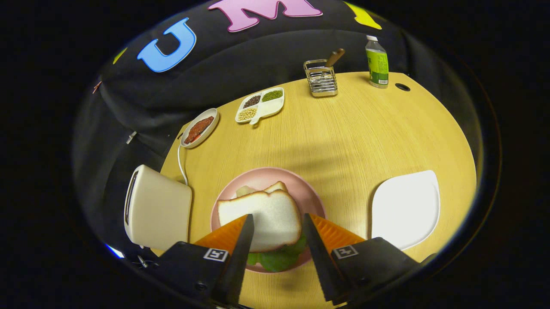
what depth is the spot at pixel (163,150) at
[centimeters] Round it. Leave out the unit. 79
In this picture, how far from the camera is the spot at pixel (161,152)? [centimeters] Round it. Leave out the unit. 78
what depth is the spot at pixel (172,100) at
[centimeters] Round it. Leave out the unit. 52
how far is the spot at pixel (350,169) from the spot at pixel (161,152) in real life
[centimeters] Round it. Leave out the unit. 115
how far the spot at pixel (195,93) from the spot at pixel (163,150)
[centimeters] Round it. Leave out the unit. 62
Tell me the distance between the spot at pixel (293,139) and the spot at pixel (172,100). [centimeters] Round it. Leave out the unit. 71
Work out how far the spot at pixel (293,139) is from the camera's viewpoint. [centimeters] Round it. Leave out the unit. 29
